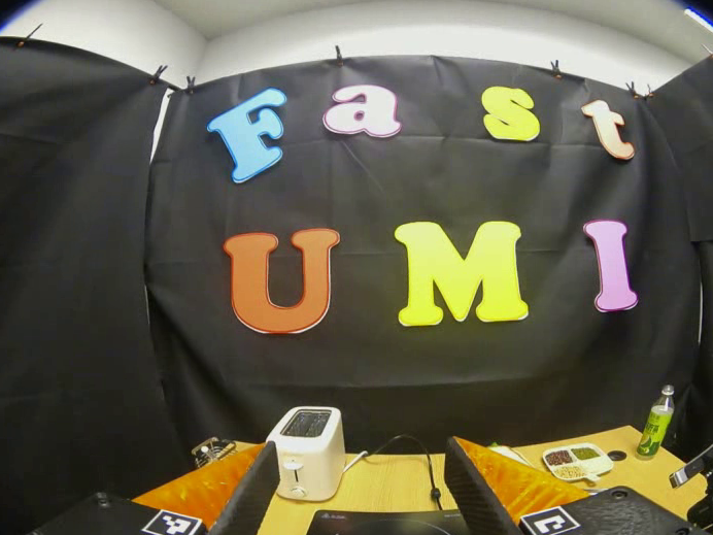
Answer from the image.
What's the front-to-back distance from the white toaster near (307, 452) to the spot at pixel (645, 298), relative to the camera?
Approximately 9.3 inches.
I need to know which of the spot at pixel (286, 485) and the spot at pixel (369, 88) is farther from the camera.
The spot at pixel (369, 88), it's more distant.
Which one is deeper in the image, the spot at pixel (144, 170) or the spot at pixel (333, 532)?
That would be the spot at pixel (144, 170).
How far off is the spot at pixel (431, 264) from whoever took this picture?
It's roughly 31.6 inches from the lens.
What distance separates the spot at pixel (645, 298) from the white toaster near (307, 452)?
Best guess: 39.6 inches.
Estimate depth: the spot at pixel (172, 346).
Around 31.7 inches.
